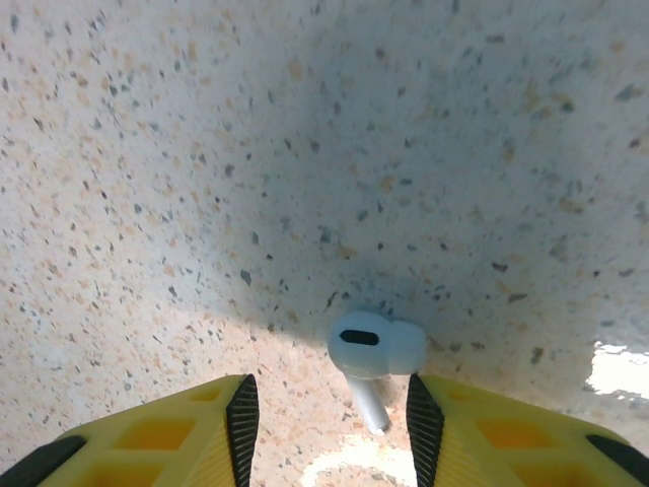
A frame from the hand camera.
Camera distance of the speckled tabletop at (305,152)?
3.6 in

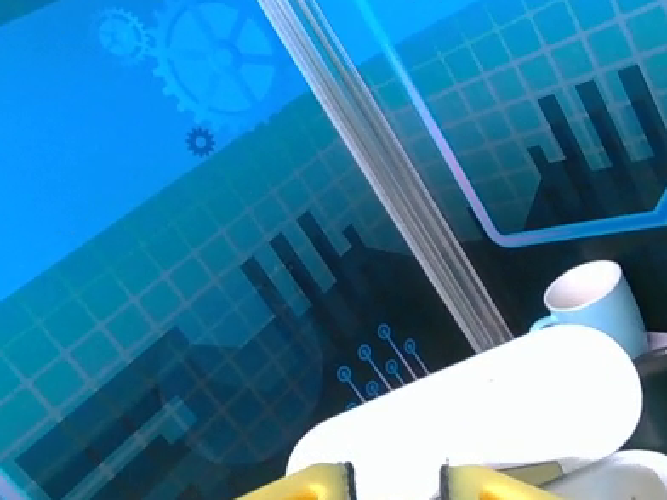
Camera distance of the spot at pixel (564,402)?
3.9 in

